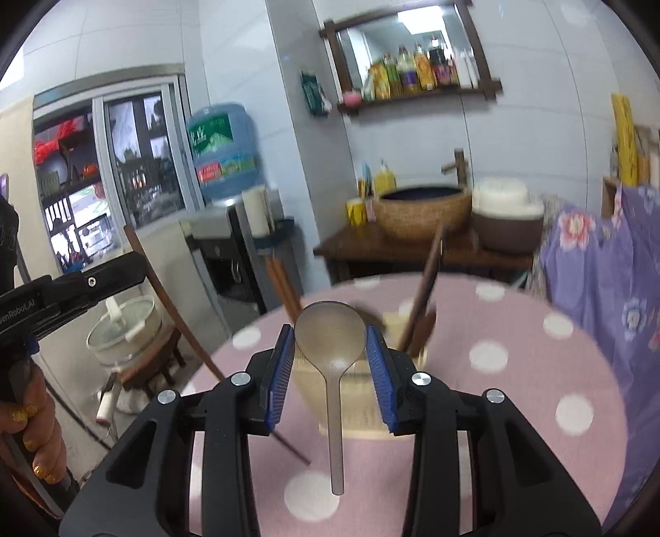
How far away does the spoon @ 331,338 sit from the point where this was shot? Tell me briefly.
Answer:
Roughly 12.3 centimetres.
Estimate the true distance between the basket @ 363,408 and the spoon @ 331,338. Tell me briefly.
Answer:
Approximately 17.5 centimetres.
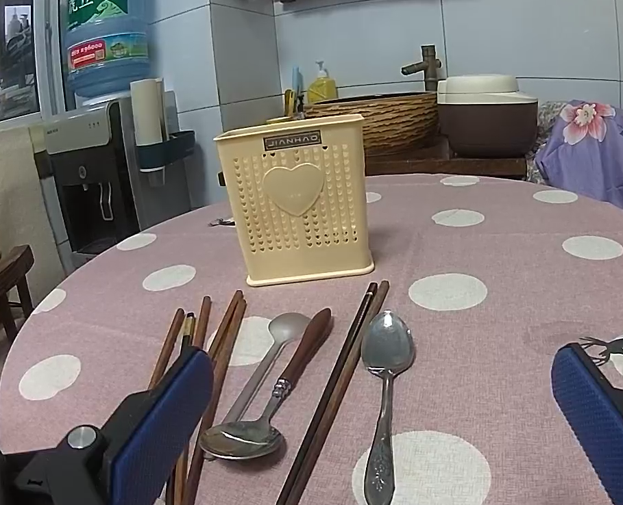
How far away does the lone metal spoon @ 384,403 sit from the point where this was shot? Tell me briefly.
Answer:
Roughly 24.7 centimetres.
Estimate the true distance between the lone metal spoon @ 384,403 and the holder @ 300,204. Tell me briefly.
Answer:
Approximately 21.3 centimetres.
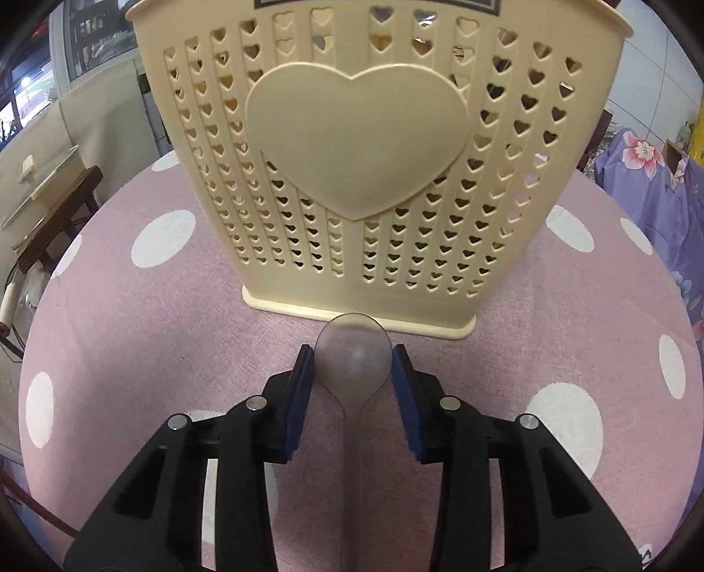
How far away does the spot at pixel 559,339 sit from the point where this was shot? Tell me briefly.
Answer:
Roughly 13.1 centimetres.
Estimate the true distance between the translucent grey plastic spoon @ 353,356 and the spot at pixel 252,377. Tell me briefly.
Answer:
Approximately 5.2 centimetres.
